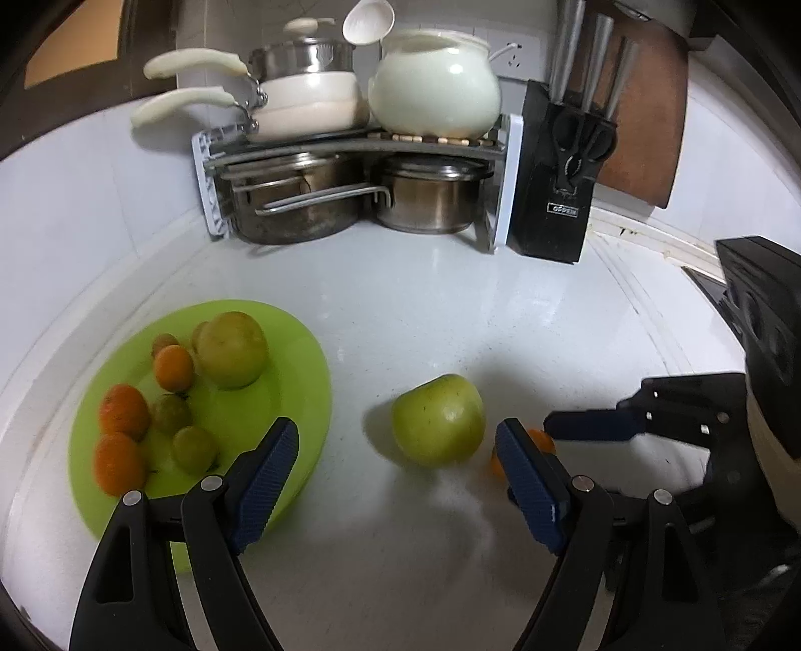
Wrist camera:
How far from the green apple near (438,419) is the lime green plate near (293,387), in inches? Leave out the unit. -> 3.7
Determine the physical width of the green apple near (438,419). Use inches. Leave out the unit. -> 1.8
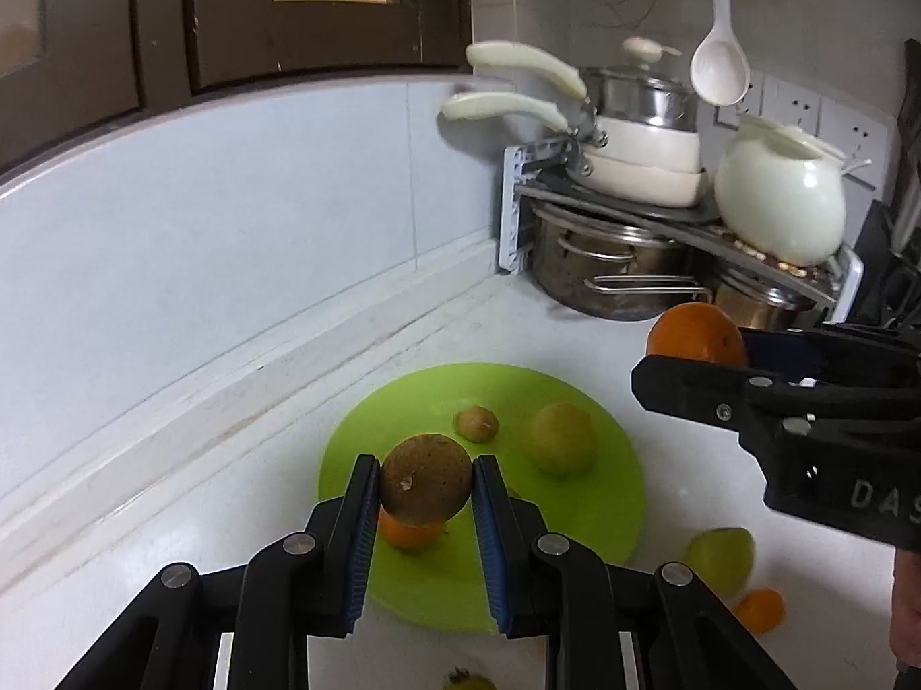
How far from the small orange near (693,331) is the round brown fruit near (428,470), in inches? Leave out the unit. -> 3.7
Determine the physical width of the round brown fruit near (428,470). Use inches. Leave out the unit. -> 1.0
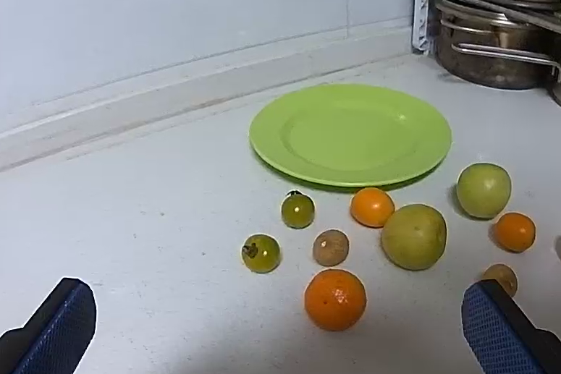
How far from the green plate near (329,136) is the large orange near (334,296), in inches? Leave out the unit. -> 9.9
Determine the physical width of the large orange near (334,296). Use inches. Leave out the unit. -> 1.6
